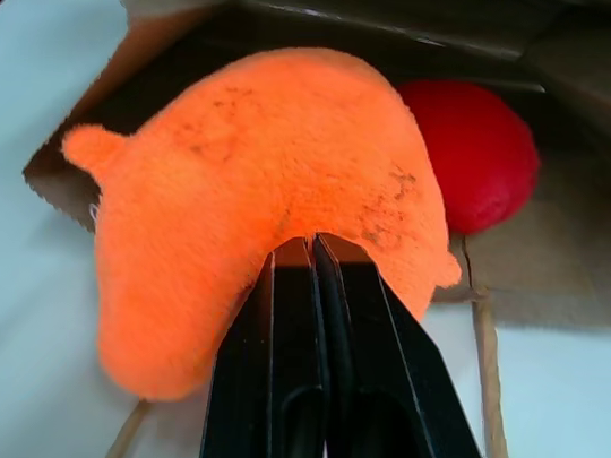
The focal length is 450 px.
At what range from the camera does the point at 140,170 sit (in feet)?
0.318

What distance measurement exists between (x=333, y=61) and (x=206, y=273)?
0.067m

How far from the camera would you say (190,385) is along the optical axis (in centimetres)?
9.2

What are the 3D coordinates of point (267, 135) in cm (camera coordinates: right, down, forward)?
(-0.9, -2.2, 10.4)

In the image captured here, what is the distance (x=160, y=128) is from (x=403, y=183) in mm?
59

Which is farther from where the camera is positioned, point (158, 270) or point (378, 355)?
point (158, 270)

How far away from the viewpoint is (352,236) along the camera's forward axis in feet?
0.341

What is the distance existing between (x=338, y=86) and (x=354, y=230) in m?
0.037

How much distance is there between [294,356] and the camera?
6.1cm

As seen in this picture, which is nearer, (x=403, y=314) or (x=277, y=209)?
(x=403, y=314)

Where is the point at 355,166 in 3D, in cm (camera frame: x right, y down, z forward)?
(1.2, -1.5, 10.8)

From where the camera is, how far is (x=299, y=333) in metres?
0.064

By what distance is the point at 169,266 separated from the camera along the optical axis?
0.094 meters

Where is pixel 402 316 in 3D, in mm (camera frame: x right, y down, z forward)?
(15, 13, 68)

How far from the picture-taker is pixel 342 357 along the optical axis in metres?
0.063

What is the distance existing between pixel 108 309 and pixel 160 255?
0.017 metres

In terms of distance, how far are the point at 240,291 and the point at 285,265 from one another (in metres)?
0.020

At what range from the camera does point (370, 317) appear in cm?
6.6

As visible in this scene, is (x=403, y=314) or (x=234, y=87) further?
(x=234, y=87)

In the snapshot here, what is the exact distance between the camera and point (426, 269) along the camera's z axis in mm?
113
